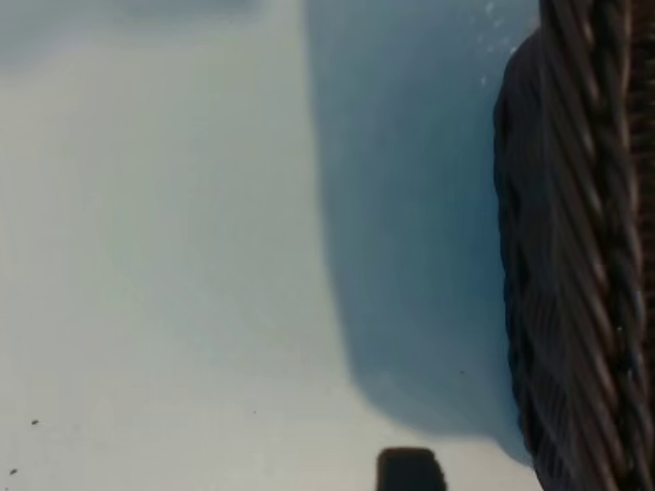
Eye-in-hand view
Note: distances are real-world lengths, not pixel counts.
Euclidean point x=532, y=300–point x=467, y=5:
5 inches
point x=329, y=385 depth:
13 inches
point x=524, y=198 camera depth:
12 inches
estimated depth of point x=532, y=300:
12 inches
